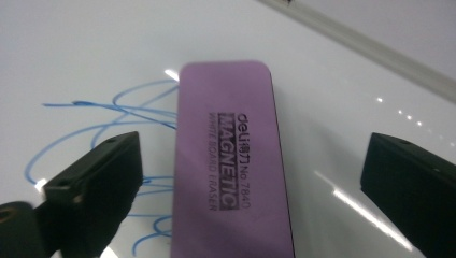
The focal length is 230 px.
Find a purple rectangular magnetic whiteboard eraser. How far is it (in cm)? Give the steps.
Position in the image: (231, 216)
Edges: (175, 159), (281, 159)
Size in pixels = 281 - 175 = 106 px
Real size ~ 4.8 cm
Distance from the camera = focal length * real size / size in pixels = 230 * 4.8 / 106 = 10.4 cm
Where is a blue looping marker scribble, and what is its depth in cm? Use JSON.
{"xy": [150, 115], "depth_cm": 15.0}
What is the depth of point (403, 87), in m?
0.159
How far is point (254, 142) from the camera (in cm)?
10.9
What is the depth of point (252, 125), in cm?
11.2
